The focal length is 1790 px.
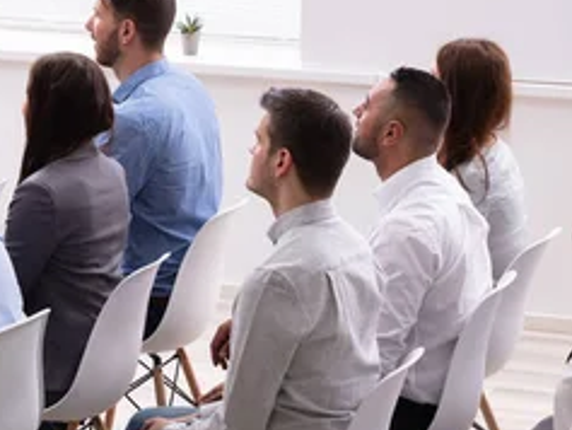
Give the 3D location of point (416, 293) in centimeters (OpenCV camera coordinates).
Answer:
(29, 17, 397)

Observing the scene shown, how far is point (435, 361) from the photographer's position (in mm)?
4126

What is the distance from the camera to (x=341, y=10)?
22.0ft

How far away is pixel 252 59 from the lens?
7.14m

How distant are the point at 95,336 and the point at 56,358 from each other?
16cm

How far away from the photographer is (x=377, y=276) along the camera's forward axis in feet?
11.7

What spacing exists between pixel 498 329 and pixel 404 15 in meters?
2.33

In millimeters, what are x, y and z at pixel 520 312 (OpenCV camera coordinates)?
(597, 250, 4592)

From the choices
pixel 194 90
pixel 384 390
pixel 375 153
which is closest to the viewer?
pixel 384 390

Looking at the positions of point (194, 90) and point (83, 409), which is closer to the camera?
point (83, 409)

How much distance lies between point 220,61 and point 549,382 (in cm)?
189

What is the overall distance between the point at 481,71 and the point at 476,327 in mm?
884

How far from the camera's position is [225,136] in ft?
22.9

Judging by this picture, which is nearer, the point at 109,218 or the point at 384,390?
the point at 384,390

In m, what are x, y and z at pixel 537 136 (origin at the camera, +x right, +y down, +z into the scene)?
(0.91, -0.28, 6.54)

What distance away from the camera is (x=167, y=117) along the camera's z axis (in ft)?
15.9

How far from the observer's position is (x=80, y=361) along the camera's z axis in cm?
422

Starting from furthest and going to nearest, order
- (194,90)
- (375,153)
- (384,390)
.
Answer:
1. (194,90)
2. (375,153)
3. (384,390)

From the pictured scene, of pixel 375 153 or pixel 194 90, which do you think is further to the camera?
pixel 194 90

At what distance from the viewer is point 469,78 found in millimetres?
4663

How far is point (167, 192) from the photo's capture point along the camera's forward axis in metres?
4.87

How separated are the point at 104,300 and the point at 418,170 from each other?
2.70 ft

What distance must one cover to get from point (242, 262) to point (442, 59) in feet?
8.13
